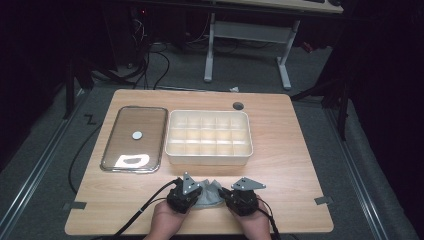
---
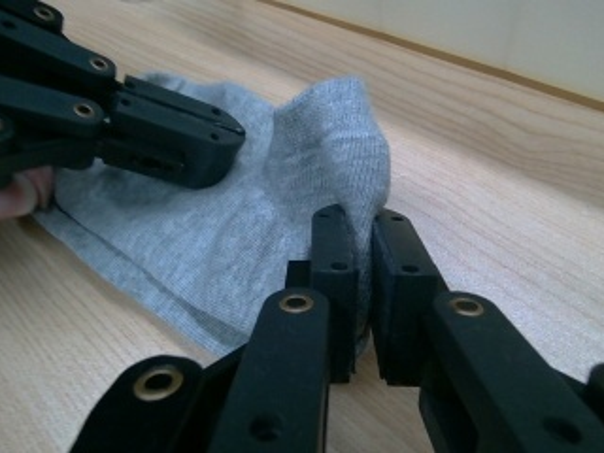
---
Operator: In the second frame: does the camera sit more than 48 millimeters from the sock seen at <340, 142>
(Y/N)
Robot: Y.
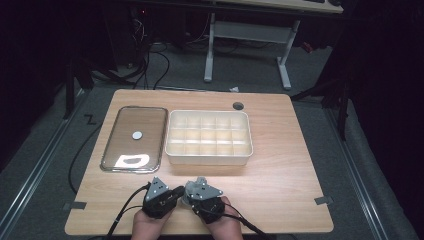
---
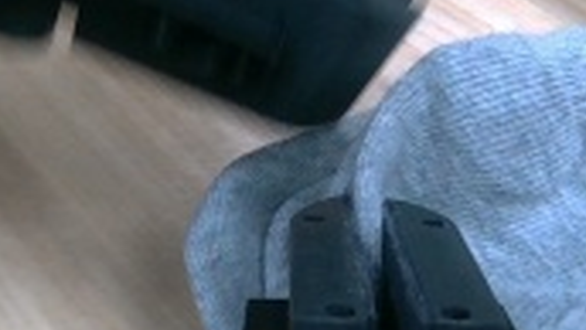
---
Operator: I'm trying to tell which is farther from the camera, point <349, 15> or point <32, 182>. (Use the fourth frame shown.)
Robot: Point <32, 182>.
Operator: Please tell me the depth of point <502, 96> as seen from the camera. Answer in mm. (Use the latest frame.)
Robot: Around 98 millimeters.
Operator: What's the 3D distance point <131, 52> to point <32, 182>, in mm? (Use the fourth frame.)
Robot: Around 52 millimeters.
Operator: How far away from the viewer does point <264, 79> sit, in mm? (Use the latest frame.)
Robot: Around 99 millimeters.
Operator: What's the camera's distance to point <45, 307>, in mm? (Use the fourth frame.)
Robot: Around 121 millimeters.
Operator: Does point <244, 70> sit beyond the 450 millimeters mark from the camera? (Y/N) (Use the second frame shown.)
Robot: N.
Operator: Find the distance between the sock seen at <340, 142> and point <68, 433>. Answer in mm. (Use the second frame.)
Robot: Around 109 millimeters.
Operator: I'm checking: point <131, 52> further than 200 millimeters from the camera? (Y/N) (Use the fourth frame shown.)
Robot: N.
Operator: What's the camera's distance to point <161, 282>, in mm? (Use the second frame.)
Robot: Around 118 millimeters.
